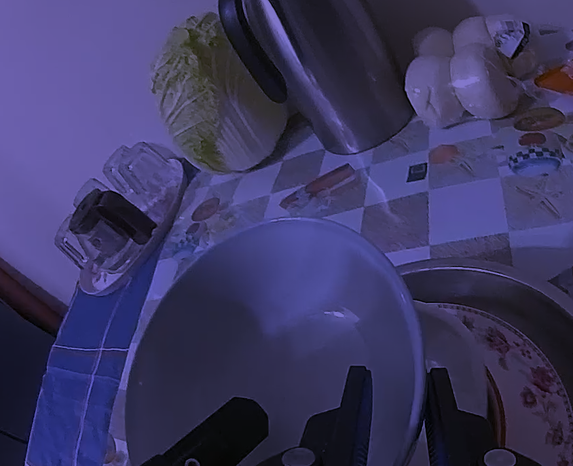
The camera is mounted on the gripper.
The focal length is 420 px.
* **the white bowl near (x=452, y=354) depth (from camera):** 141mm
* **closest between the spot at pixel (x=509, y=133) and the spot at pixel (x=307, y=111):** the spot at pixel (x=509, y=133)
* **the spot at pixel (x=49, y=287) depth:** 1407mm
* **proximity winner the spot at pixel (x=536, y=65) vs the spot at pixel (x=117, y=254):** the spot at pixel (x=536, y=65)
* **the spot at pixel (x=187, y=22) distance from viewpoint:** 461mm
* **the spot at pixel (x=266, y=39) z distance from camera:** 404mm
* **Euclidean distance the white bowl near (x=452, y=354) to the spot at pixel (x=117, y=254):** 591mm
